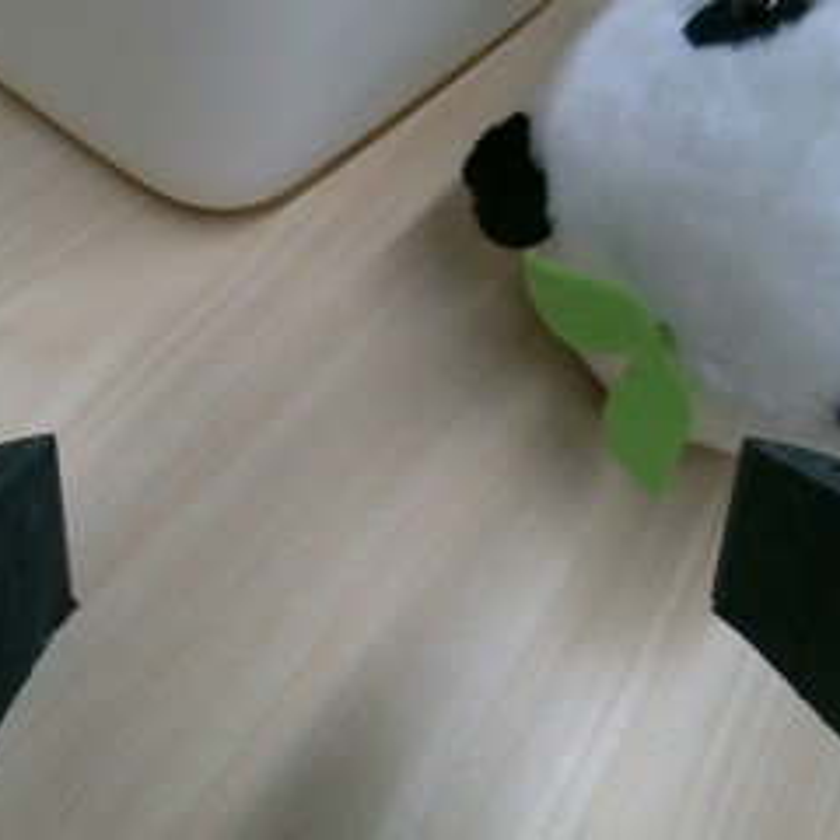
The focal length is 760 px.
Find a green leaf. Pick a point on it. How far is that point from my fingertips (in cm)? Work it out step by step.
Where the fingertips would meet: at (394, 463), depth ≈ 11.2 cm
Green leaf: at (649, 407), depth ≈ 16.8 cm
Forward = object depth − fingertip depth = 16.8 − 11.2 = 5.6 cm
Right of the fingertips ≈ 6.2 cm
Down from the fingertips ≈ -0.9 cm
Straight-line distance = √(forward² + right² + down²) = √(5.6² + 6.2² + (-0.9)²) = 8.4 cm
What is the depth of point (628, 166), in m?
0.153
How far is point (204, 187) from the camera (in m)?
0.211
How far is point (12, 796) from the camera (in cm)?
14.2
